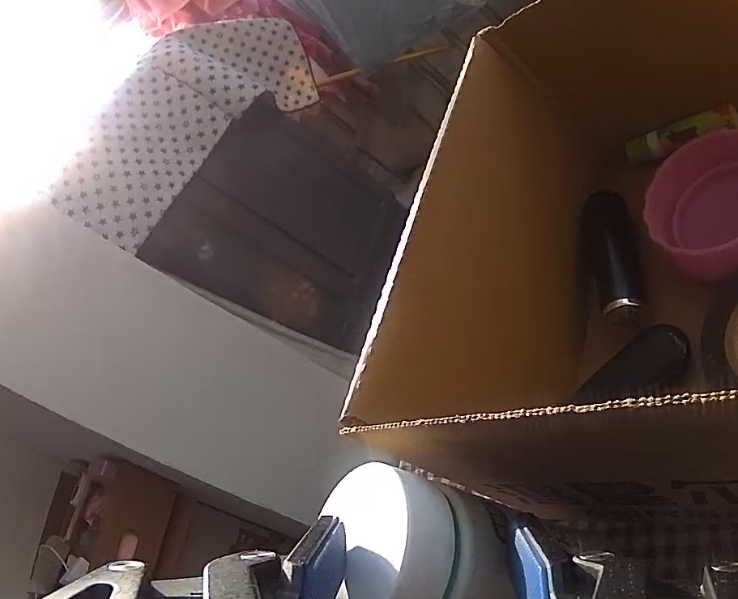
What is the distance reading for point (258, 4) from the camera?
5.226 feet

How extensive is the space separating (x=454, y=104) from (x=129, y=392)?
0.730 meters

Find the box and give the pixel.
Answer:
(676,399)

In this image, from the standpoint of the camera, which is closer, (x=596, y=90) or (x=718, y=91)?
(x=718, y=91)

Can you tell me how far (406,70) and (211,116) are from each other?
2.598 ft

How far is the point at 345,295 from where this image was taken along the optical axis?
3.927 feet

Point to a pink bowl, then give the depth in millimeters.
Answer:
(724,205), 220 millimeters

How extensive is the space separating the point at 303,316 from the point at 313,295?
0.047 m

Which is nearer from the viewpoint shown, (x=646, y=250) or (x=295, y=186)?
(x=646, y=250)

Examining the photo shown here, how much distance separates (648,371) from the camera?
0.684 ft

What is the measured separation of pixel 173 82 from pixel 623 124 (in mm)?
962

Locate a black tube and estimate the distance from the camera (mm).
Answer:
(611, 253), 247 mm

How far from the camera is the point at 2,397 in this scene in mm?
766

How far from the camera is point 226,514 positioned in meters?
1.031

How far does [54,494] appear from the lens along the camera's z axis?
1173 mm

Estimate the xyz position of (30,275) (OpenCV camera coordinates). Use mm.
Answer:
(-485, -49, 775)

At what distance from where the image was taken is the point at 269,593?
90 mm

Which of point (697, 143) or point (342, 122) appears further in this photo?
point (342, 122)

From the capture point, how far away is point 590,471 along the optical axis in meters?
0.144

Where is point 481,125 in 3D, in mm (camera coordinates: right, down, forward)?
(46, -75, 248)
